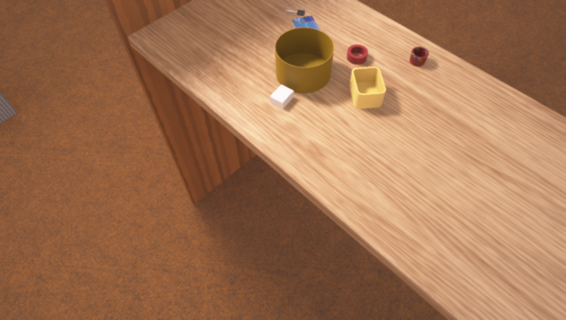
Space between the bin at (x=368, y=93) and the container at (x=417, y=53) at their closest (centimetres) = 11
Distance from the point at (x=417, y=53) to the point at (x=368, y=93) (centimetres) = 21
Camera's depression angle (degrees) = 57
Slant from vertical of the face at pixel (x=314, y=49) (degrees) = 0
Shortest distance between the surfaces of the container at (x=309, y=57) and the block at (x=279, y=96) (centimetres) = 1
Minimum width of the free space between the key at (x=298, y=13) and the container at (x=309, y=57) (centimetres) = 14
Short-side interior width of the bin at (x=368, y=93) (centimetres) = 5
